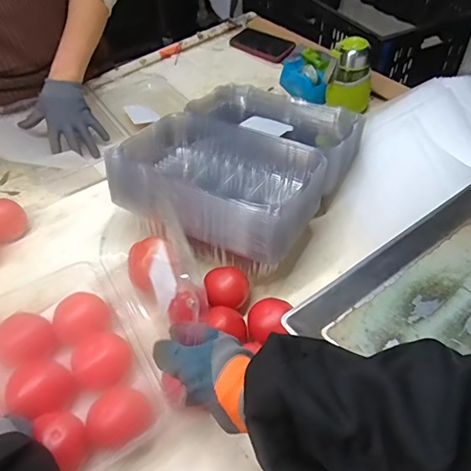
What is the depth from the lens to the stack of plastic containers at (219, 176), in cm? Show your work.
Edge pixels: (109, 150), (314, 216)
Actual span across the view: about 34.5 cm
Apparent span = sqrt((314 - 109)^2 + (216 - 150)^2) = 215 px
Focal length: about 450 px
Depth = focal length * actual span / apparent span = 450 * 34.5 / 215 = 72.2 cm
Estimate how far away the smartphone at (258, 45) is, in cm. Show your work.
Edge pixels: (234, 36), (289, 54)
Actual span across the view: about 14.2 cm
Apparent span = sqrt((289 - 234)^2 + (54 - 36)^2) = 58 px
Depth = focal length * actual span / apparent span = 450 * 14.2 / 58 = 110.2 cm
